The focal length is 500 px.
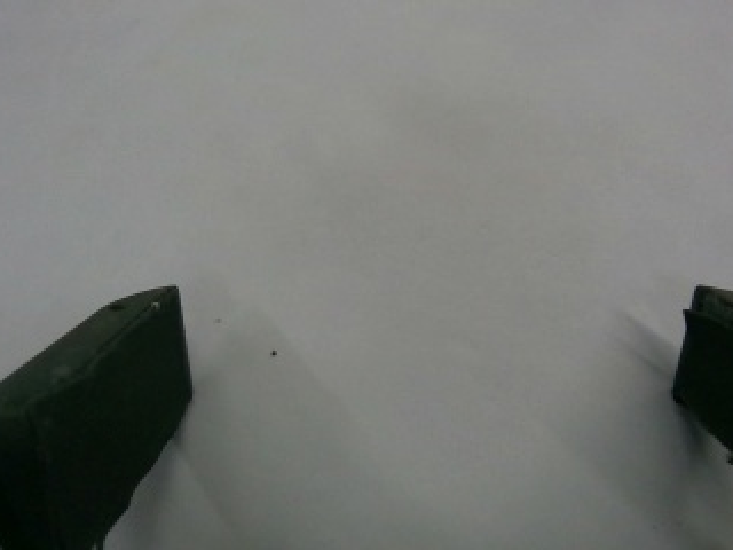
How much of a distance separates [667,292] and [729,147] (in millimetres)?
46

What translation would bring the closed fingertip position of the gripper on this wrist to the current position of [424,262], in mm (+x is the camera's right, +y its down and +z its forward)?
(-1, -9, -4)

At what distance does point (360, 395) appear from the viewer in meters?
0.096

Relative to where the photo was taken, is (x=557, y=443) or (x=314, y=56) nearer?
(x=557, y=443)

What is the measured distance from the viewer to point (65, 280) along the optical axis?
4.33 inches

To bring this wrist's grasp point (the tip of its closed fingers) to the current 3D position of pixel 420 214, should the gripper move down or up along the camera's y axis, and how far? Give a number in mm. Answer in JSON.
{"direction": "up", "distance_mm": 20}

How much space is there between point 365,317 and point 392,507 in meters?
0.036

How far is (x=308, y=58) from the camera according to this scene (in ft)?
0.450

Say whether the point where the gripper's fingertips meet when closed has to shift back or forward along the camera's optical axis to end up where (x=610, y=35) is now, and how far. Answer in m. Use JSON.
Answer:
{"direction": "forward", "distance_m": 0.024}

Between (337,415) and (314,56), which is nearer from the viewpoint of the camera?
(337,415)

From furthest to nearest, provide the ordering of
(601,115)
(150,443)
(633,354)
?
(601,115) > (633,354) > (150,443)

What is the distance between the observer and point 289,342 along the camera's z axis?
102mm

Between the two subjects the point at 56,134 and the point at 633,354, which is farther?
the point at 56,134

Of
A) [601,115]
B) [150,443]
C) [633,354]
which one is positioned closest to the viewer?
[150,443]

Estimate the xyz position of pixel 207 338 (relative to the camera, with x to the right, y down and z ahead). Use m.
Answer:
(-0.032, 0.013, 0.103)

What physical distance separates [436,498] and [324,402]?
0.027 meters

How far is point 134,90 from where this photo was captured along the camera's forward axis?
0.134 meters

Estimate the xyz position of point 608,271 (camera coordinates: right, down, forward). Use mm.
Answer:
(52, -1, 105)

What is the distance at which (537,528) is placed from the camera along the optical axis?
0.085 meters

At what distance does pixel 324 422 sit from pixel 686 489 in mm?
66

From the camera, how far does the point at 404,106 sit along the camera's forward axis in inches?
5.04

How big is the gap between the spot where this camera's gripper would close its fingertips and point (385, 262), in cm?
1.3

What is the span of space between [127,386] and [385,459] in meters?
0.046

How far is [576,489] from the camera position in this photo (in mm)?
87

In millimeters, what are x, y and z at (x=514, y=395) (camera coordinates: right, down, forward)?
(29, 23, 95)

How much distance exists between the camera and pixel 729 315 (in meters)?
0.071
